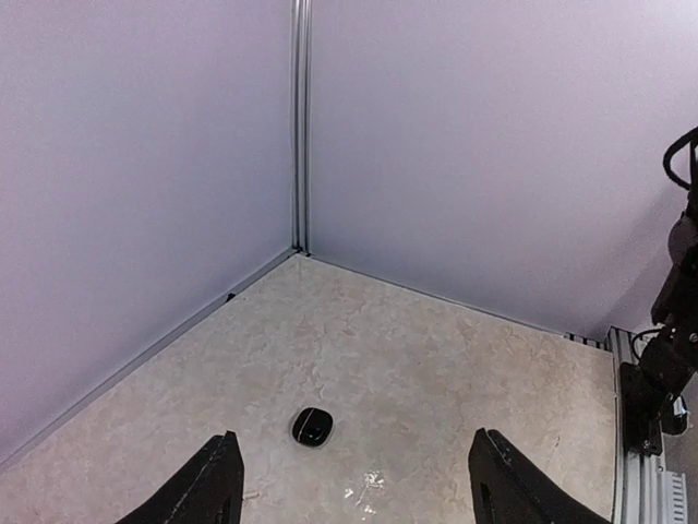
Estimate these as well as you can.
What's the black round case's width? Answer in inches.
1.8
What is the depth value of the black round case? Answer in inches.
17.7
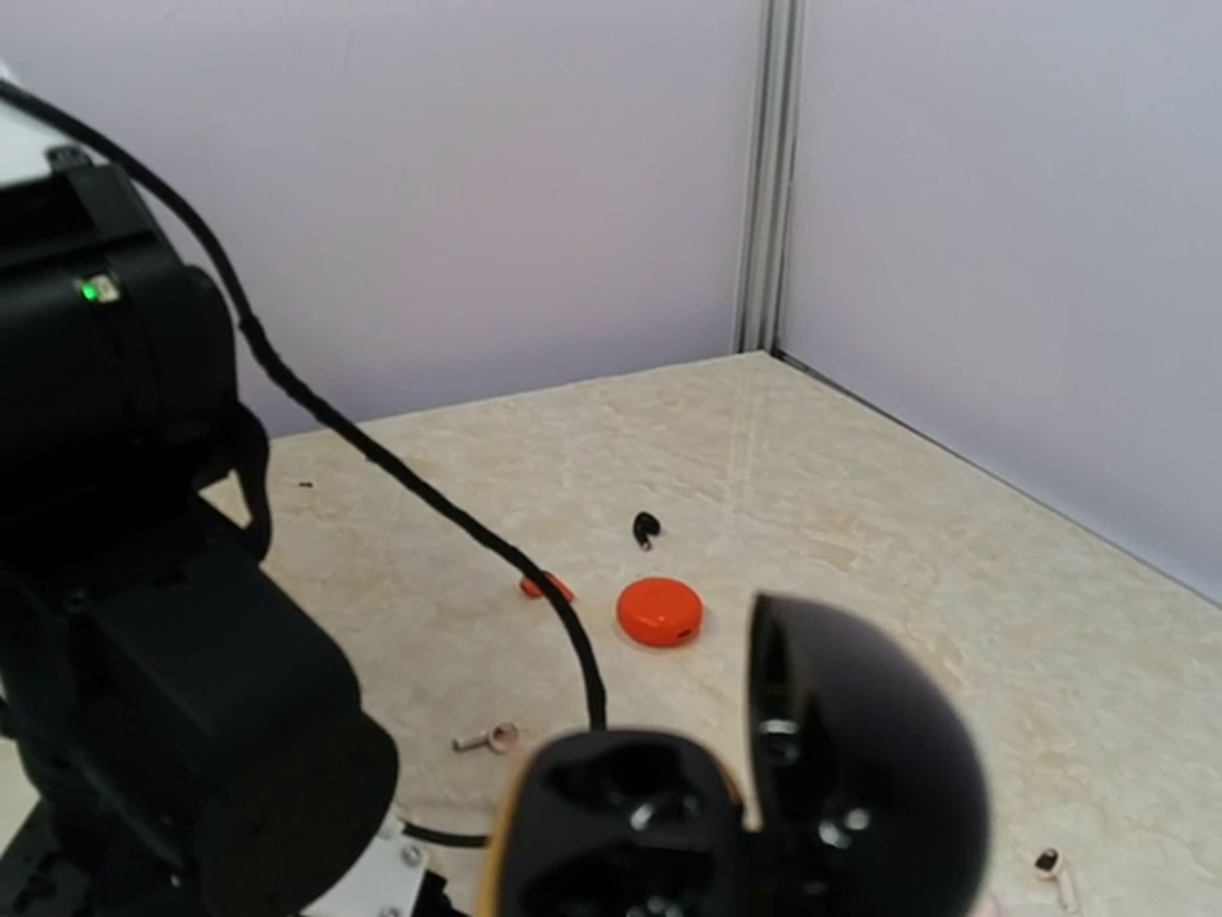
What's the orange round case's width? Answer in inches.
1.9
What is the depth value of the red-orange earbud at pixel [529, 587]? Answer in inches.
22.9
